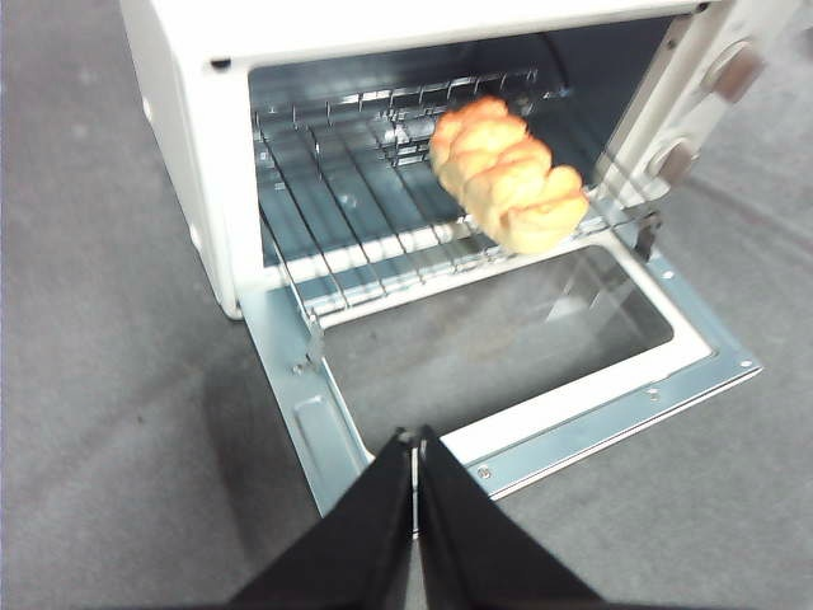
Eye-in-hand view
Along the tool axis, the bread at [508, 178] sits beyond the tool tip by 9.1 in.
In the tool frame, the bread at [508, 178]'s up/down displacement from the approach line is 0.9 in up.
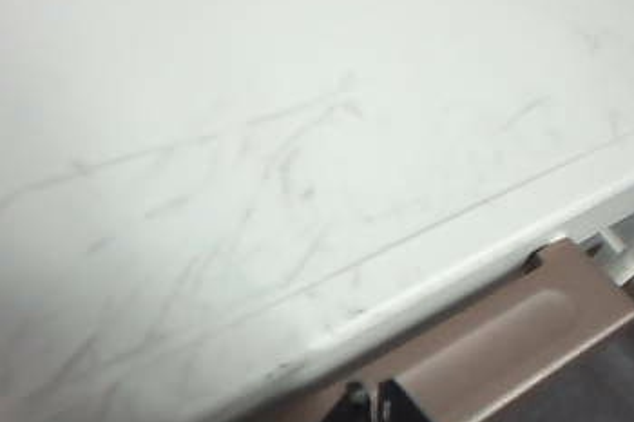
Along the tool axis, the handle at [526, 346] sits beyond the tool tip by 2.3 in.
